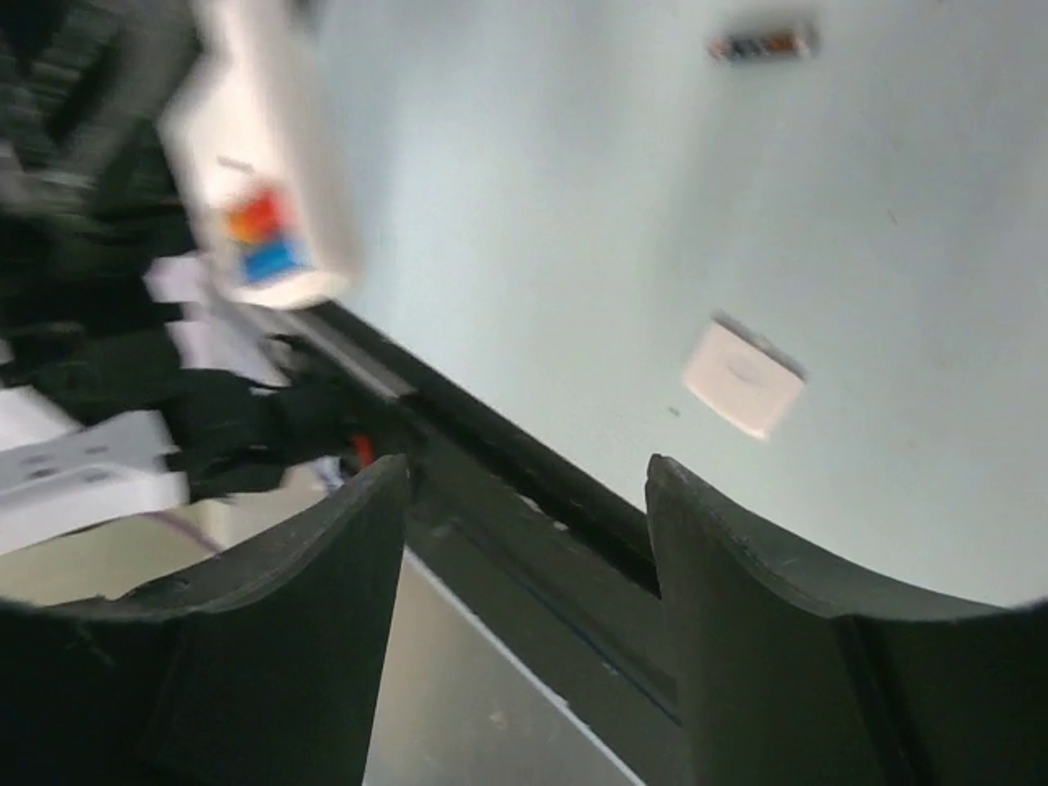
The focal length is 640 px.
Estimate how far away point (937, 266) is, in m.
0.23
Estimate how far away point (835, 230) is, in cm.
24.9
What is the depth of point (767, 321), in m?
0.28
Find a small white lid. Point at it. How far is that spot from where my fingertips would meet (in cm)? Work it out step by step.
Where the fingertips would meet: at (526, 470), depth ≈ 14.9 cm
Small white lid: at (732, 377), depth ≈ 29.2 cm
Forward = object depth - fingertip depth = 29.2 - 14.9 = 14.3 cm
Right of the fingertips ≈ 9.3 cm
Down from the fingertips ≈ -2.6 cm
Straight-line distance = sqrt(forward^2 + right^2 + down^2) = sqrt(14.3^2 + 9.3^2 + (-2.6)^2) = 17.3 cm
